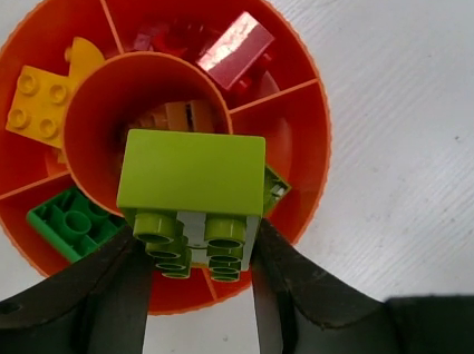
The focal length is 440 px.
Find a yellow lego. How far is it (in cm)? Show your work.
Pixel: (44, 94)
Endpoints: (28, 137), (76, 37)
Size in the image = sqrt((76 - 28)^2 + (137 - 37)^2) = 111 px
Real size ≈ 5.3 cm
Depth = focal length * real size / size in the image = 440 * 5.3 / 111 = 21.0 cm
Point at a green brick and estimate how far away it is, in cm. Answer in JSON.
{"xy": [69, 222], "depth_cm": 19.6}
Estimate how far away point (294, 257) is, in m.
0.104
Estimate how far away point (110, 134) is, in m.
0.211
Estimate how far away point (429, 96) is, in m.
0.278
